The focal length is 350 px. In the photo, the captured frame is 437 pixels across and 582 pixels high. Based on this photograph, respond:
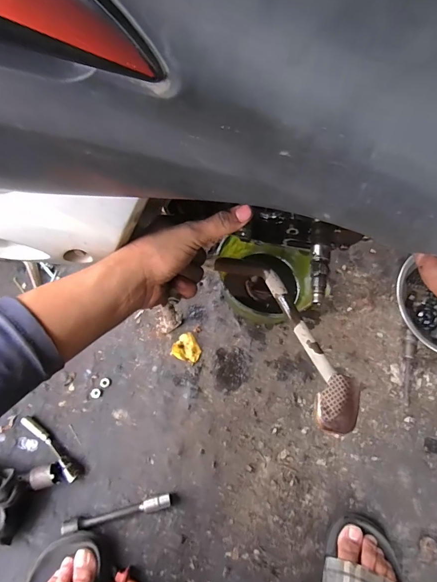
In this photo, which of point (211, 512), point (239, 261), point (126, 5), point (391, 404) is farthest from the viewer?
point (391, 404)

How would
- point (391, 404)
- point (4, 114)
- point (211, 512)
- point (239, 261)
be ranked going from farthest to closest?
point (391, 404) → point (211, 512) → point (239, 261) → point (4, 114)

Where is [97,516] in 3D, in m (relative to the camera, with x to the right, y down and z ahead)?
(-0.179, 0.334, 0.506)

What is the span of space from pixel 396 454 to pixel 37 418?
584 millimetres

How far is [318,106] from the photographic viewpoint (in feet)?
0.510

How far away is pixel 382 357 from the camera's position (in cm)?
61.8

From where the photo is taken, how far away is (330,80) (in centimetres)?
14.9

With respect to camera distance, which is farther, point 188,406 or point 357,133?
point 188,406

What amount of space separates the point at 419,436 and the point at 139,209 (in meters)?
0.581

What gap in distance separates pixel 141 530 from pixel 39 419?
233 millimetres

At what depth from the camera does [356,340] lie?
62.6cm

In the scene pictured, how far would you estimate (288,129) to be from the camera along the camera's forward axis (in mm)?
164

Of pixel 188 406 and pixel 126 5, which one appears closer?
pixel 126 5

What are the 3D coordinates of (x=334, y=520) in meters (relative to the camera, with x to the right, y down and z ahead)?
(0.178, 0.352, 0.528)

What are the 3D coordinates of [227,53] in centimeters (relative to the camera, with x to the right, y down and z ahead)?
(0.3, -9.4, 13.8)

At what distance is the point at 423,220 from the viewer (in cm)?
21.0

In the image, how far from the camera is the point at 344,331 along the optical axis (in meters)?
0.632

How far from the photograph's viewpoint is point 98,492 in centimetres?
52.7

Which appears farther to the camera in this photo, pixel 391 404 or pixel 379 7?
pixel 391 404

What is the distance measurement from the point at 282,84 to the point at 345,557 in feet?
1.949

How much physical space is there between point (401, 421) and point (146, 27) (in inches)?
25.23

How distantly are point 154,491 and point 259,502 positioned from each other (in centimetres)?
16.5

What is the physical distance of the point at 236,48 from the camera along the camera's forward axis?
137 millimetres
